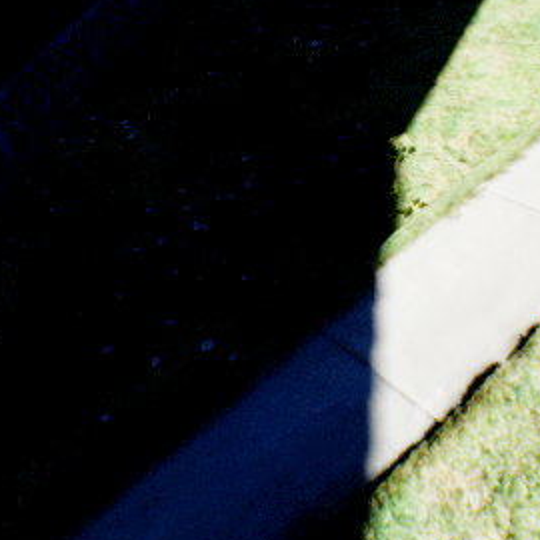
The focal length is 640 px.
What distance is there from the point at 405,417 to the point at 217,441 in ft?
3.82

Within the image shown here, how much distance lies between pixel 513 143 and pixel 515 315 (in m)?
1.94

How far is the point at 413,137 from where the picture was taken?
20.2ft

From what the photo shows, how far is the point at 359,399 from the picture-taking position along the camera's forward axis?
408cm

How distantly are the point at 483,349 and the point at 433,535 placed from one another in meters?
1.14

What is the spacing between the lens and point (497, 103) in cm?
611

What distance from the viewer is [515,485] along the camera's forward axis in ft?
11.2

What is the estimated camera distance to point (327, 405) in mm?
4124

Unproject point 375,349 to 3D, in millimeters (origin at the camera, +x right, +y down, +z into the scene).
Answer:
(682, 468, 4307)

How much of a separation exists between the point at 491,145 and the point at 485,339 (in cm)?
230

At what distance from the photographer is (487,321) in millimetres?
4167

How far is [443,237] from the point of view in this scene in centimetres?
485

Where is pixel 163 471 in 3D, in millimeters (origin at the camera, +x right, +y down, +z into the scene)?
(-647, 1165, 4186)

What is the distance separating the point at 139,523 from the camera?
3984mm

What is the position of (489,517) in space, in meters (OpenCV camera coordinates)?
(1.05, 1.14, 3.34)

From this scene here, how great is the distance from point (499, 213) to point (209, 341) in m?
2.39

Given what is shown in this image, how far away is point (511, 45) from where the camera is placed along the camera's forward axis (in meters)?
6.88
